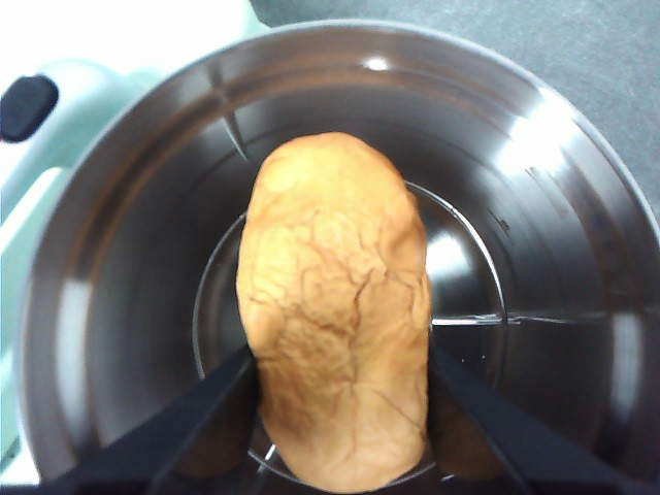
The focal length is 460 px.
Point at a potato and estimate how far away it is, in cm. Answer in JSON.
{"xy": [335, 309], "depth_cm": 10.6}
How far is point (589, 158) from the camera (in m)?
0.110
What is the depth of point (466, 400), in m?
0.088
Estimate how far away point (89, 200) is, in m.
0.120
